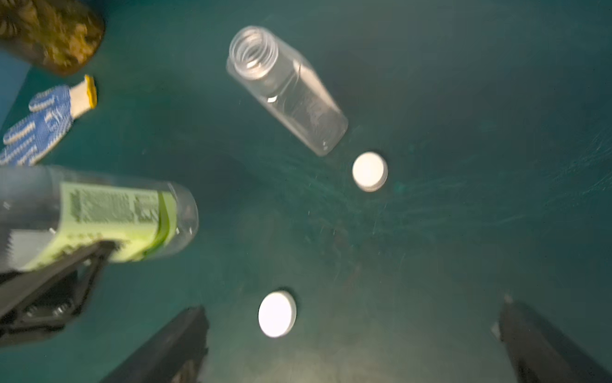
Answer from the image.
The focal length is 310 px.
what depth is the surface at [487, 79] at
Roughly is fine. -> Relative to the camera, the surface at [487, 79] sits at a depth of 328 millimeters.
Compared with the surface at [202, 326], is the surface at [145, 172] farther from the camera? -> Yep.
Checking: how far is the surface at [271, 229] from the surface at [551, 43]? Roughly is fine. -> The direct distance between the surface at [271, 229] and the surface at [551, 43] works out to 389 millimeters.
depth check: the surface at [271, 229] beyond the surface at [417, 147]? -> Yep.
How long would a straight line from the surface at [487, 79] to the surface at [394, 51] be? Roughly is fine. -> The Euclidean distance from the surface at [487, 79] to the surface at [394, 51] measures 122 millimeters.
Now find how far the surface at [417, 147] is from the surface at [202, 326]. Roughly is fine. -> Straight-line distance, the surface at [202, 326] to the surface at [417, 147]: 301 millimeters.
